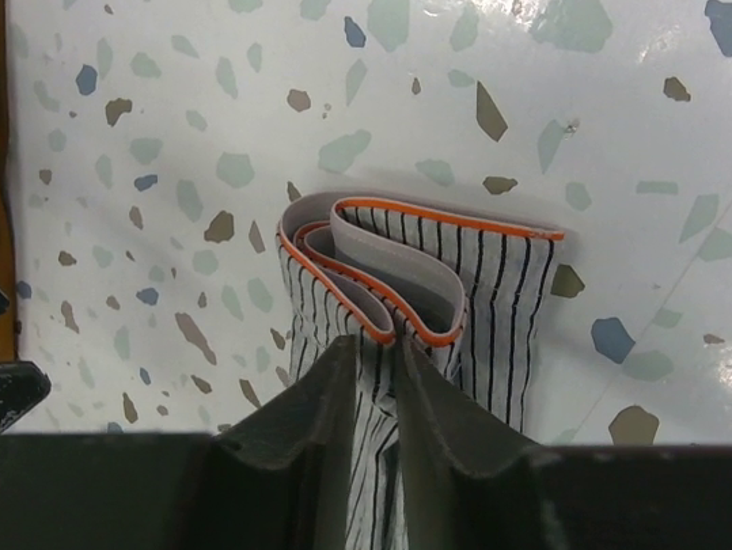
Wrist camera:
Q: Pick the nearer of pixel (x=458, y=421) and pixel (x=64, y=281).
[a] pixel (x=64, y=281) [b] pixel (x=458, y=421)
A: b
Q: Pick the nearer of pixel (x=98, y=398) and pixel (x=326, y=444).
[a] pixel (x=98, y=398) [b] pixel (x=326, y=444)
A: b
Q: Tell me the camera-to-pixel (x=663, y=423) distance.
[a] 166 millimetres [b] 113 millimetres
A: a
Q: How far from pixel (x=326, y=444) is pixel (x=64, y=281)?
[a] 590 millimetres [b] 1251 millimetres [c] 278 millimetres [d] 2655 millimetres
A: c
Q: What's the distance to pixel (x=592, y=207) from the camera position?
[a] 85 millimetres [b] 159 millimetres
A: b
